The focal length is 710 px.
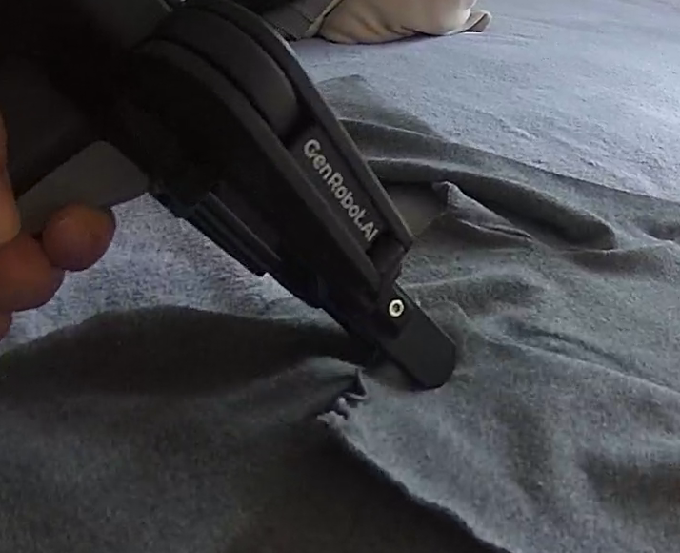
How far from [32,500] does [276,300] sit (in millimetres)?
126

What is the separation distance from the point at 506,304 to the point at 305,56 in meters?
0.409

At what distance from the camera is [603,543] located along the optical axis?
0.177 metres

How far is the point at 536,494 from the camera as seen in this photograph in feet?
0.637

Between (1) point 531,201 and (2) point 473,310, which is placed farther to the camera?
(1) point 531,201

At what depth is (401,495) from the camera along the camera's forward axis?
0.636ft

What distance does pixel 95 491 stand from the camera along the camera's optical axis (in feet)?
0.639

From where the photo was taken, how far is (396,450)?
0.204 meters

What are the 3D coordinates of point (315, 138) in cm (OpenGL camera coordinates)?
(-0.6, 3.2, -16.2)

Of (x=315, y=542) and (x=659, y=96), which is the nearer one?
(x=315, y=542)

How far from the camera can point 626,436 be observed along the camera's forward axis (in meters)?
0.215

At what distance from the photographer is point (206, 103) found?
146 mm

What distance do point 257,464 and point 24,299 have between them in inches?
3.31

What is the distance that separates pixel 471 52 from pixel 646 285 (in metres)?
0.423

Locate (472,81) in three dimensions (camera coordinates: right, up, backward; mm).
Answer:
(103, 166, -577)

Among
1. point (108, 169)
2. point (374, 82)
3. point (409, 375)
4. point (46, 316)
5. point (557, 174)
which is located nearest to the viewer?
point (108, 169)

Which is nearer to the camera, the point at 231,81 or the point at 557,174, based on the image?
the point at 231,81

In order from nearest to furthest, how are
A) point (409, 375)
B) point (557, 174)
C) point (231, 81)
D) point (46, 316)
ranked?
1. point (231, 81)
2. point (409, 375)
3. point (46, 316)
4. point (557, 174)

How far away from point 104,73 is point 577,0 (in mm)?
1096

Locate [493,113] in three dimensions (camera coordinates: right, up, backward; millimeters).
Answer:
(106, 121, -502)

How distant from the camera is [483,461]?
206 millimetres

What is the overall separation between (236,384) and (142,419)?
34mm

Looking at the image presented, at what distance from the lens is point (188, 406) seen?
0.228 m
